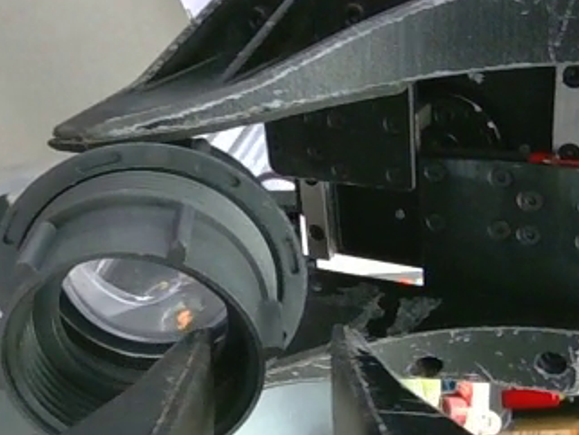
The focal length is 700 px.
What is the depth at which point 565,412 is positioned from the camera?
466.4 cm

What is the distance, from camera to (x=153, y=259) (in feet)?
0.428

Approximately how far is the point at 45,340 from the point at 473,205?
116mm

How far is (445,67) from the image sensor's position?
161 millimetres

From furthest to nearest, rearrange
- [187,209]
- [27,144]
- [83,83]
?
1. [83,83]
2. [27,144]
3. [187,209]

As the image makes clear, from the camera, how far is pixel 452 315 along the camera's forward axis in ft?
0.638

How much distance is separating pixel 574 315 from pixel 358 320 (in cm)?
5.8

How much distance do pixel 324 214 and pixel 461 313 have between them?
0.058 metres

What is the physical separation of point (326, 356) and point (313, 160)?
2.43 inches

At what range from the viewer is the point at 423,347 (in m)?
0.190

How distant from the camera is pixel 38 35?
0.531 meters

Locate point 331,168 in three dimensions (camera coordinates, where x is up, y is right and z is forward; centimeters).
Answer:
(1.5, 1.3, 21.3)

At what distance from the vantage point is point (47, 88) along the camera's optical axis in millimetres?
531

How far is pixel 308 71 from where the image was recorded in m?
0.157

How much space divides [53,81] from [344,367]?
0.477 meters

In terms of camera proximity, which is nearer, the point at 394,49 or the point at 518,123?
the point at 394,49

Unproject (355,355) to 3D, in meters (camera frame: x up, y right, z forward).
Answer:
(-0.024, 0.012, 0.124)

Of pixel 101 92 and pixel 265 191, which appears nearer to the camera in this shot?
pixel 265 191

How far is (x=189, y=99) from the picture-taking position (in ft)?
0.511

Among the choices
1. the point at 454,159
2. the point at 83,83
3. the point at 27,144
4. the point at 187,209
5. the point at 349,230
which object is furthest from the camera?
the point at 83,83

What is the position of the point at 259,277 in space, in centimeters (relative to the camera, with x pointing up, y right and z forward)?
(-1.3, -0.6, 14.9)

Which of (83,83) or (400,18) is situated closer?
(400,18)

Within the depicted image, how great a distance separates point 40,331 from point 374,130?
4.17 inches
